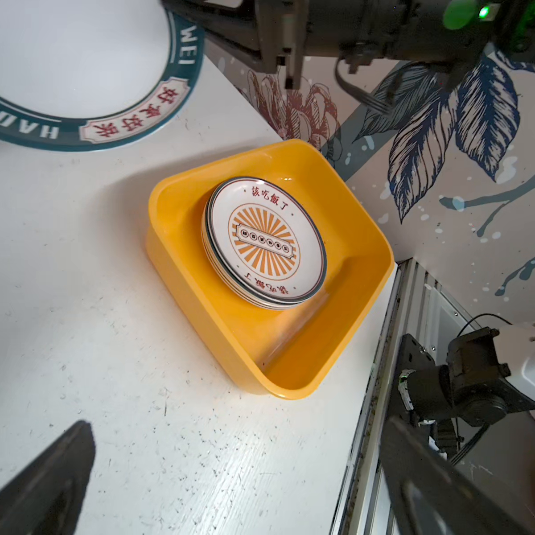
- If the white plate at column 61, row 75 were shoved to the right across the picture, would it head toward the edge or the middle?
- the middle
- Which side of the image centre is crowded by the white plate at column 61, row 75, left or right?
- left
